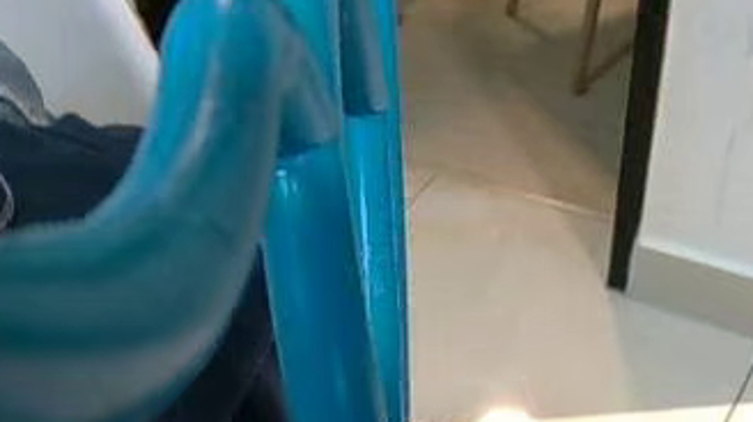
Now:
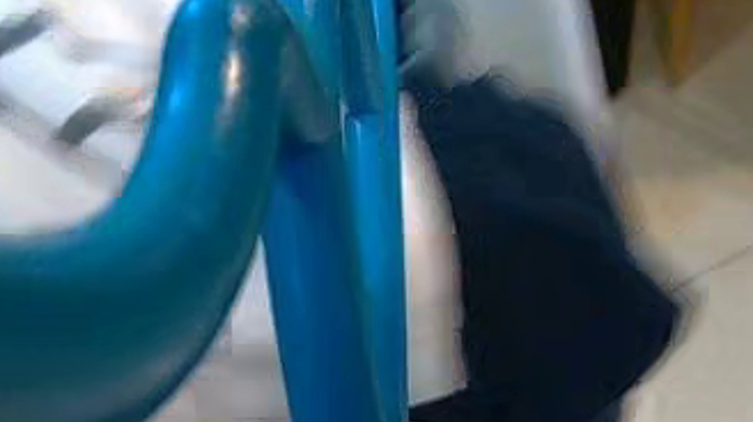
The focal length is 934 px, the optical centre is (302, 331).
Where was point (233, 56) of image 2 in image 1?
moved
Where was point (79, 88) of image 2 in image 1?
out of view
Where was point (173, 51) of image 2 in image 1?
on the gripper
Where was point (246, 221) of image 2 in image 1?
on the gripper
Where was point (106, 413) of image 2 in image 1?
on the gripper
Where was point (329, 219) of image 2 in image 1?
on the gripper
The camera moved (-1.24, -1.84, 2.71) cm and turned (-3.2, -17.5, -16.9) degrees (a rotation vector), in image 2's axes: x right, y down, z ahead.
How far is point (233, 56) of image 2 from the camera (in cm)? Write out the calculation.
In image 1: it moved, so can't triangulate
Depth ~ 5.6 cm
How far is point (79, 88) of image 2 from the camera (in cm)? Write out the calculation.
In image 1: out of view, so can't triangulate
Depth ~ 25.2 cm
